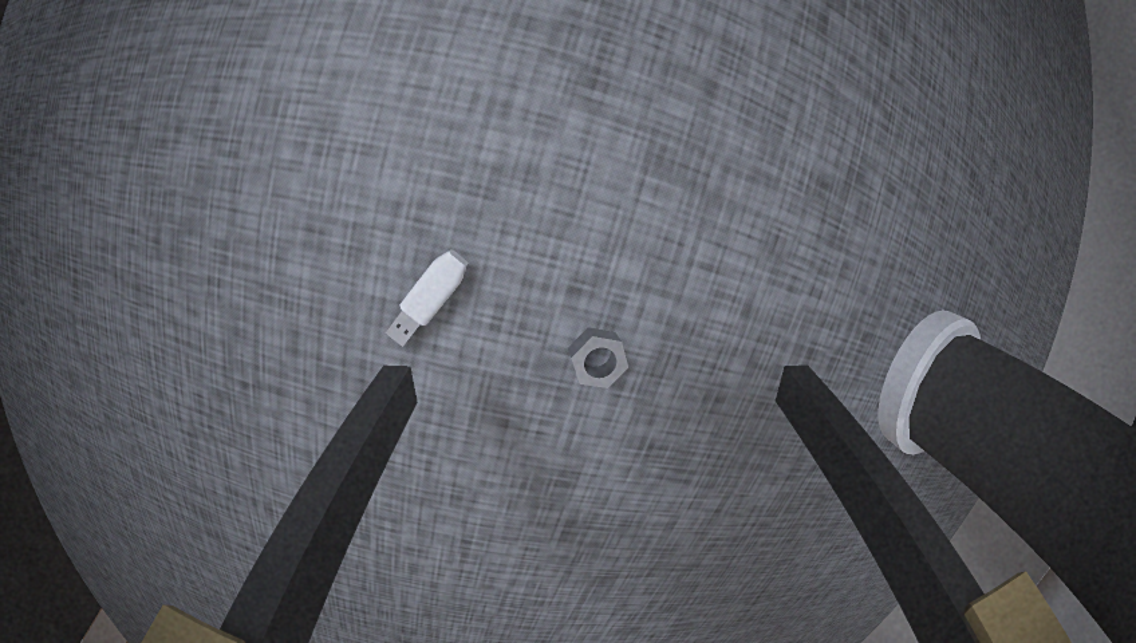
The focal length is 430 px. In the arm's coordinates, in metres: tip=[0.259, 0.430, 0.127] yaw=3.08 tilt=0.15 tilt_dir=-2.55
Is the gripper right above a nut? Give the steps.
Nut: pixel (600, 371)
Going straight down, the gripper lands at: (576, 324)
Offset right in the picture ≈ 0.009 m
Offset up in the picture ≈ -0.017 m
Picture right, in the arm's axes = (cos(yaw), sin(yaw)) = (cos(3.08), sin(3.08)) = (-0.998, 0.062)
Picture up, in the arm's axes = (-sin(yaw), cos(yaw)) = (-0.062, -0.998)
Move = offset right × picture right + offset up × picture up = 0.009 × (-0.998, 0.062) + (-0.017) × (-0.062, -0.998) = (-0.008, 0.018) m
Goal = tip + move = (0.259, 0.430) + (-0.008, 0.018) = (0.251, 0.448) m
Length of the move = √((-0.008)² + 0.018²) = 0.01970 m
Lined up (within 0.02 m)? 0.01970 < 0.02, so yes
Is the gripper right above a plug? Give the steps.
Plug: pixel (428, 295)
Going straight down, the gripper lands at: (576, 324)
Offset right in the picture ≈ -0.052 m
Offset up in the picture ≈ 0.016 m
Picture right, in the arm's axes = (cos(yaw), sin(yaw)) = (cos(3.08), sin(3.08)) = (-0.998, 0.062)
Picture up, in the arm's axes = (-sin(yaw), cos(yaw)) = (-0.062, -0.998)
Move = offset right × picture right + offset up × picture up = -0.052 × (-0.998, 0.062) + 0.016 × (-0.062, -0.998) = (0.051, -0.019) m
Goal = tip + move = (0.259, 0.430) + (0.051, -0.019) = (0.310, 0.411) m
Length of the move = √(0.051² + (-0.019)²) = 0.054 m
Lined up (within 0.02 m)? 0.054 ≥ 0.02, so no
